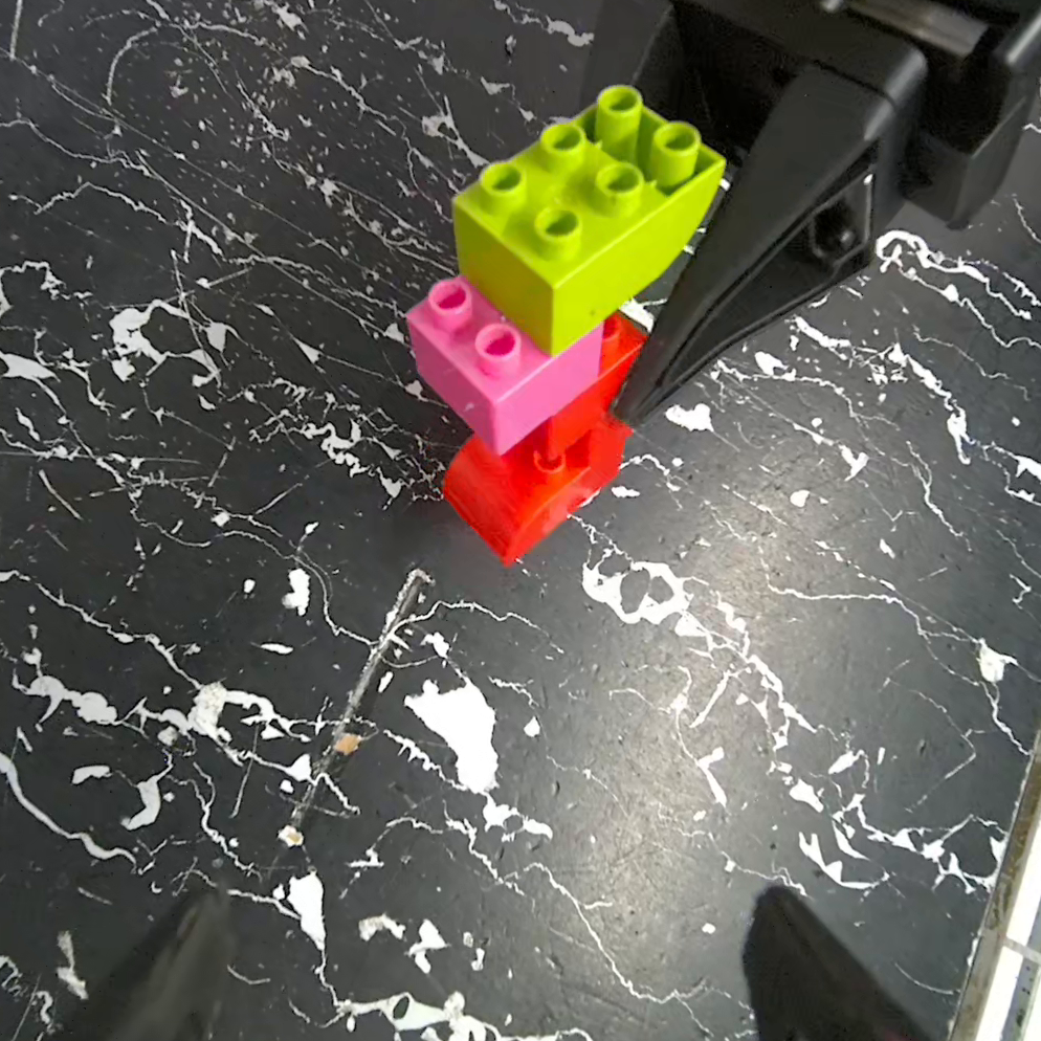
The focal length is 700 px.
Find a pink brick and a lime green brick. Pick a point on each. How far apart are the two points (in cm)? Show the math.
Pink brick: at (485, 369), depth ≈ 13.8 cm
Lime green brick: at (575, 220), depth ≈ 12.6 cm
Gap in the image plane ≈ 2.8 cm
Depth gap = 13.8 - 12.6 = 1.2 cm
Distance = √(gap in the image plane² + depth gap²) = √(2.8² + 1.2²) = 3.0 cm
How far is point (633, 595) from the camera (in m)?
0.27
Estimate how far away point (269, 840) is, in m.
0.24
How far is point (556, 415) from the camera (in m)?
0.16
